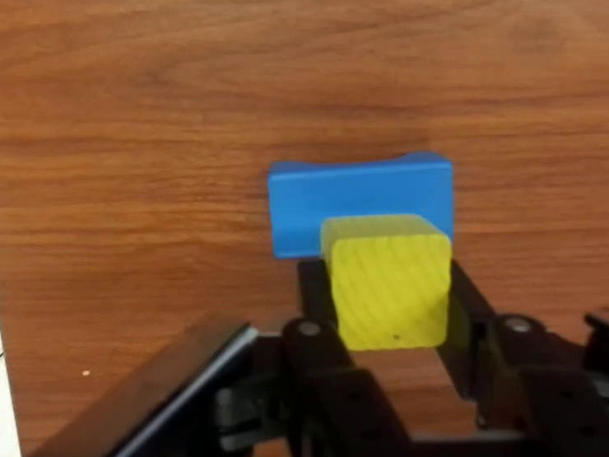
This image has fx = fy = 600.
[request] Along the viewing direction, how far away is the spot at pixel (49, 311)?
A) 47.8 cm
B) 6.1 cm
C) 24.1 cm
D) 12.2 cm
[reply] C) 24.1 cm
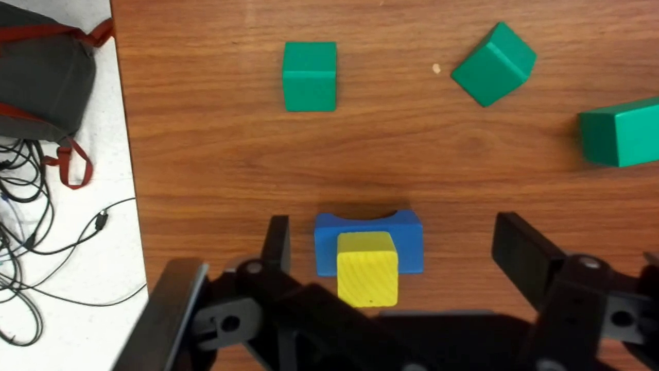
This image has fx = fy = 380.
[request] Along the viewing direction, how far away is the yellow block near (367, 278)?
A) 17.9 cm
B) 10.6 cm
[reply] A) 17.9 cm
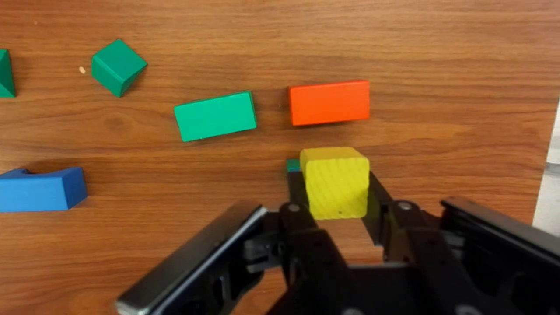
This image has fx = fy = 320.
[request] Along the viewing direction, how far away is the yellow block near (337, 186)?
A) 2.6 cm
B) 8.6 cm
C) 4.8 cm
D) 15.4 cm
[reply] D) 15.4 cm
